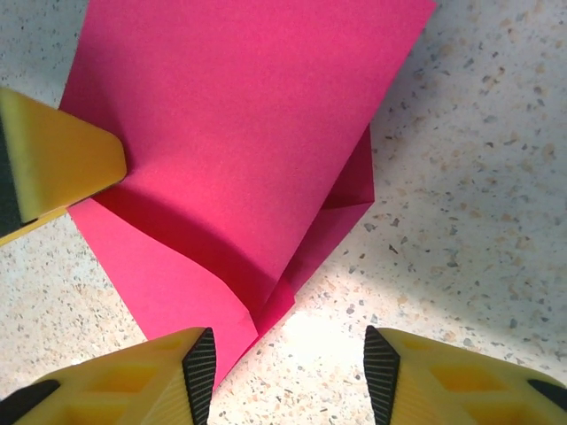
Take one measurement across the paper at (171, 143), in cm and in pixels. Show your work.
Real size ≈ 11.7 cm
Edges: (66, 111), (367, 205)
Size in pixels = √((367 − 66)² + (205 − 111)²) = 315 px
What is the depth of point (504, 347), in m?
0.116
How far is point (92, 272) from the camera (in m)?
0.211
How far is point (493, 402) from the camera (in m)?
0.055
